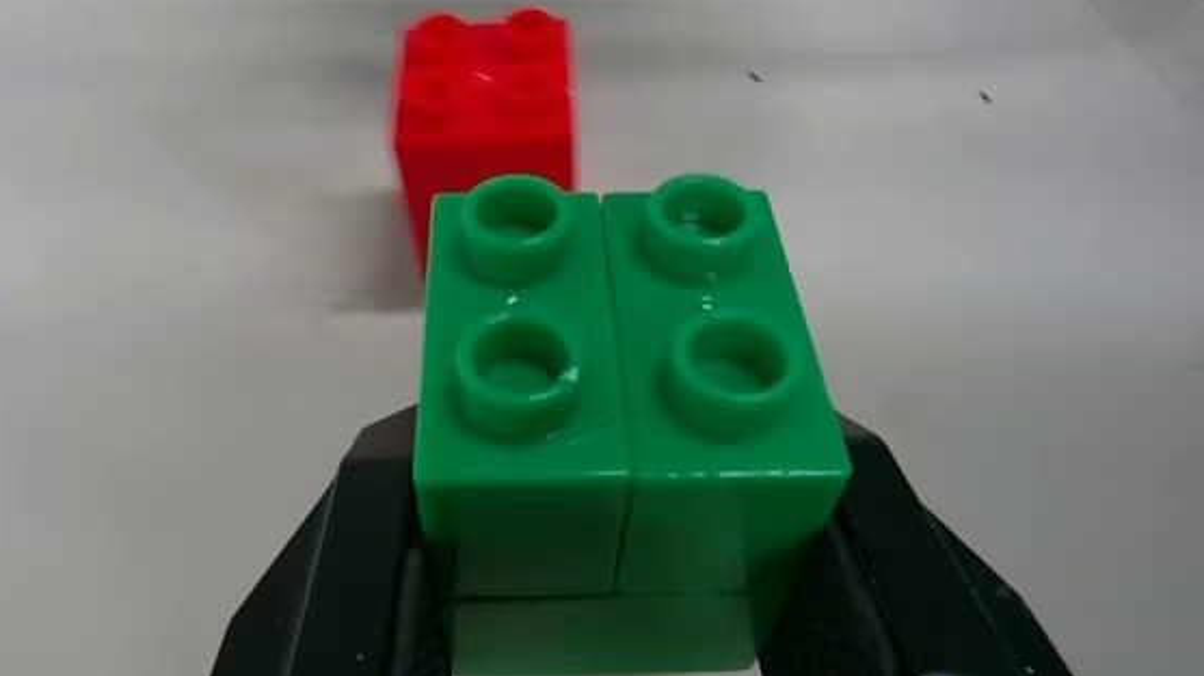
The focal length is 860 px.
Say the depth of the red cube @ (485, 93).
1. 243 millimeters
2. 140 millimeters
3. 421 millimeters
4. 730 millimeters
2. 140 millimeters
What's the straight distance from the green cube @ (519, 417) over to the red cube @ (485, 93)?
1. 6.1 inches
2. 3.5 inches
2. 3.5 inches
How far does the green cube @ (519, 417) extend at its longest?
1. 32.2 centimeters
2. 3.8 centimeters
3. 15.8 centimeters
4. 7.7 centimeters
2. 3.8 centimeters
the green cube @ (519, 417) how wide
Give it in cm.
1.6 centimeters.
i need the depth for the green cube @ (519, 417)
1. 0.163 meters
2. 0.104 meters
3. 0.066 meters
3. 0.066 meters
